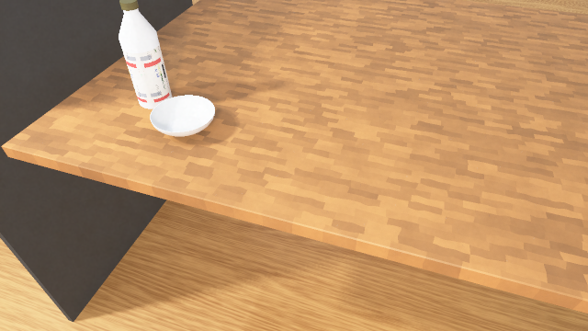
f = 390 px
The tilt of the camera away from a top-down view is 47 degrees.
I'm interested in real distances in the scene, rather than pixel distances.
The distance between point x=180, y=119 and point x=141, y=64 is 12.5 centimeters.
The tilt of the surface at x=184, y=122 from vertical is 90 degrees.
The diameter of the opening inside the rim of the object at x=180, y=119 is 12.0 centimeters.
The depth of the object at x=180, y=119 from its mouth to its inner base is 3.0 centimeters.
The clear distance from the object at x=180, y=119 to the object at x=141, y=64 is 3.4 centimeters.
